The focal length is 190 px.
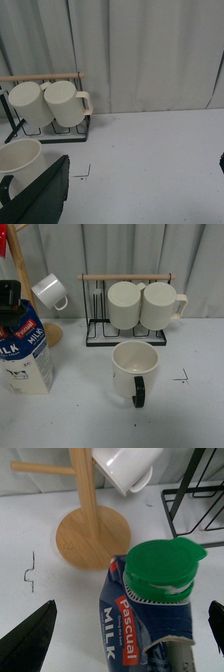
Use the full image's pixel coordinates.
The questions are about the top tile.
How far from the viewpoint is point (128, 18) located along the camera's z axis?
18.72 inches

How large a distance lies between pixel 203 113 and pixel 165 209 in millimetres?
404

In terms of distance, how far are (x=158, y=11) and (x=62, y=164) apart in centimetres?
49.3

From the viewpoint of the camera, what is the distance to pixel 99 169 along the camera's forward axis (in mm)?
438

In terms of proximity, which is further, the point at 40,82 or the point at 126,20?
the point at 40,82

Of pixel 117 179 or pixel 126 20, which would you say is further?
pixel 126 20

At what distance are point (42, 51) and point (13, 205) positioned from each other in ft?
1.739

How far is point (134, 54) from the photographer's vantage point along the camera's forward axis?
52.8 centimetres

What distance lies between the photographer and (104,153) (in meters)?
0.485

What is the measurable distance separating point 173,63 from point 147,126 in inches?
8.06

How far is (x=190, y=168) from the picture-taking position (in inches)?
16.61

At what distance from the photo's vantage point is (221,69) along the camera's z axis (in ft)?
1.789

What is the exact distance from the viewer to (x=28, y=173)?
0.348 meters

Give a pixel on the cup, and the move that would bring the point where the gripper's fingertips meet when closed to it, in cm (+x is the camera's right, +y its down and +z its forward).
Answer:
[16, 161], offset (-22.2, 8.4, 31.6)

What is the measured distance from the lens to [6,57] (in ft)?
1.807

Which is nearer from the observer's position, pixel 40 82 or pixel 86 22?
pixel 86 22

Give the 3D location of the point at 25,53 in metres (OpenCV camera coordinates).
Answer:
(-0.236, -0.158, 0.517)

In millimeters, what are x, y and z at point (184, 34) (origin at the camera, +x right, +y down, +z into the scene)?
(197, -211, 496)
